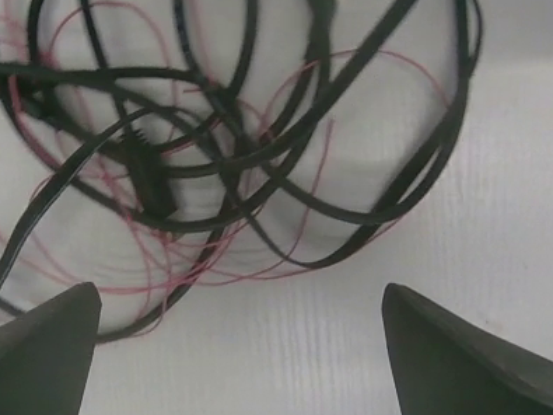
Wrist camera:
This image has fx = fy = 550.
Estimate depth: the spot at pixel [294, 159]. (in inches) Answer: 9.4in, roughly.
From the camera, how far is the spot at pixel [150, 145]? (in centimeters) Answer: Somewhere near 24.5cm.
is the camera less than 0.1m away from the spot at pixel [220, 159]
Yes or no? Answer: no
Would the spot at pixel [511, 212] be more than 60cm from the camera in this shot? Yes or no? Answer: no
